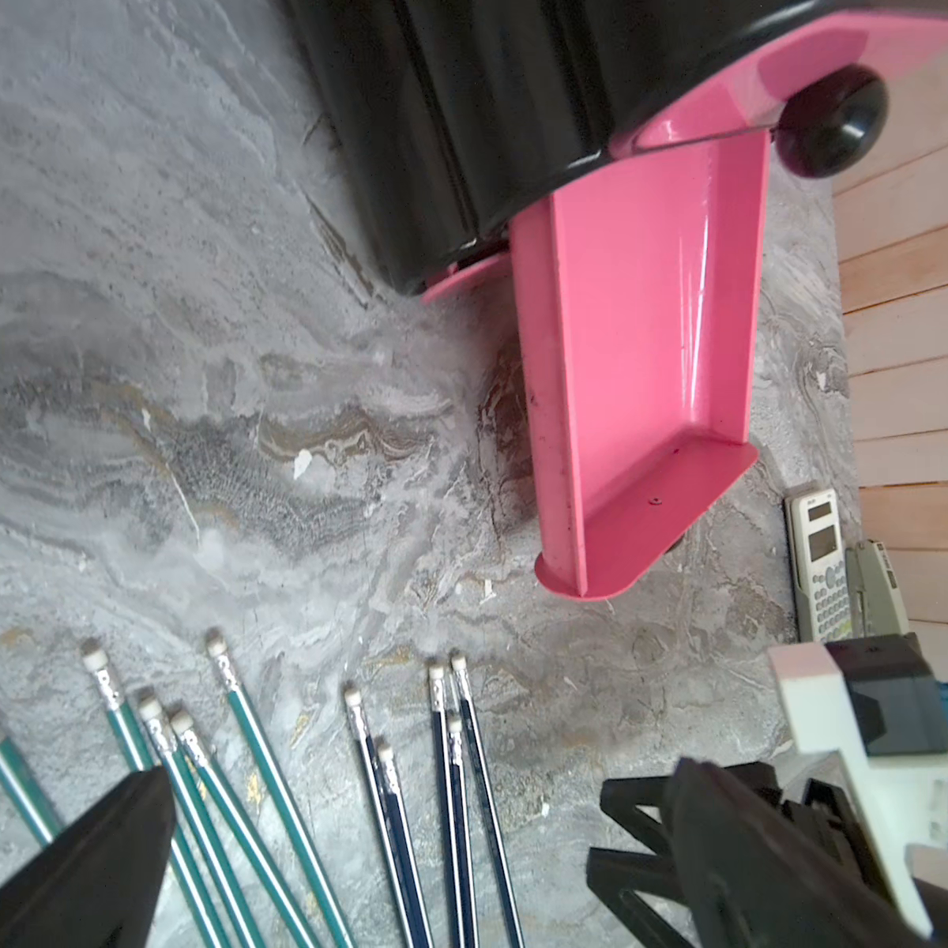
(1) Robot, how far forward along the gripper's pointing direction is the black knob from your fingertips?
Solution: 0.141 metres
(2) How do I reposition the tool tip sideways and up or down so it's aimed at the black knob?
Solution: 0.134 metres to the right, 0.109 metres up
